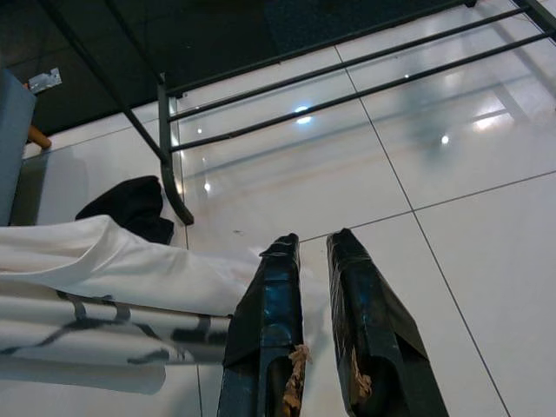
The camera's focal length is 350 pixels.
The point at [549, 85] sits 904 mm from the camera.
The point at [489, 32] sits 1028 mm from the camera.
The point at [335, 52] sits 1101 mm from the camera.
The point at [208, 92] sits 1131 mm from the camera.
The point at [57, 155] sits 1119 mm from the camera.
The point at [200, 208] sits 918 mm from the camera.
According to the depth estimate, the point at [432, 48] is 1039 mm from the camera.
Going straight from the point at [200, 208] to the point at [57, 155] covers 570 mm.
